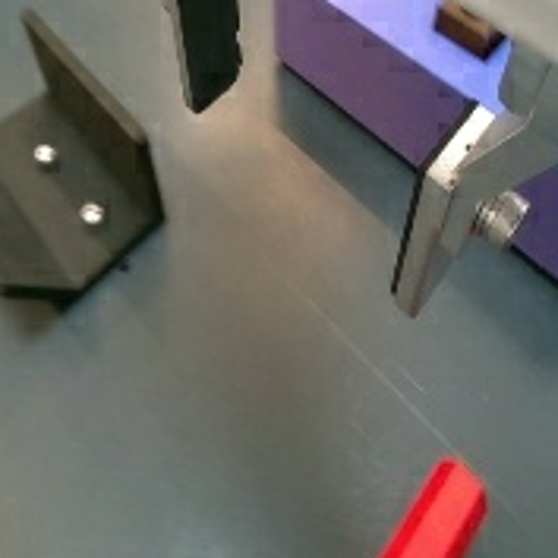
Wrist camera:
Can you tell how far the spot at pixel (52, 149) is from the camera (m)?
0.285 m
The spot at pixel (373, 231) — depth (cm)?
27.2 cm
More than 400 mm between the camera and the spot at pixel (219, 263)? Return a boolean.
false
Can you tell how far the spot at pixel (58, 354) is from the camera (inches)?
9.5 in
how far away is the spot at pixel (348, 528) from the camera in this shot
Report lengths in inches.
8.0 in
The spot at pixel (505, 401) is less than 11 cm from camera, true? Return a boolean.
false
